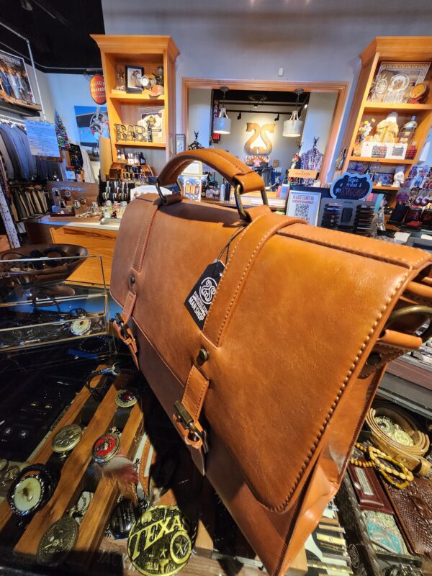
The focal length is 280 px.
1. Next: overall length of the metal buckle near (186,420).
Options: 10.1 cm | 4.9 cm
4.9 cm
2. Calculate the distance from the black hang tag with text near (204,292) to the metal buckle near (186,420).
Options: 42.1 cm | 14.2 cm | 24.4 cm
14.2 cm
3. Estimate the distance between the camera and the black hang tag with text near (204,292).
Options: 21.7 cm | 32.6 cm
32.6 cm
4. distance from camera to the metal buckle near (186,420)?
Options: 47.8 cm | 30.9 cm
30.9 cm
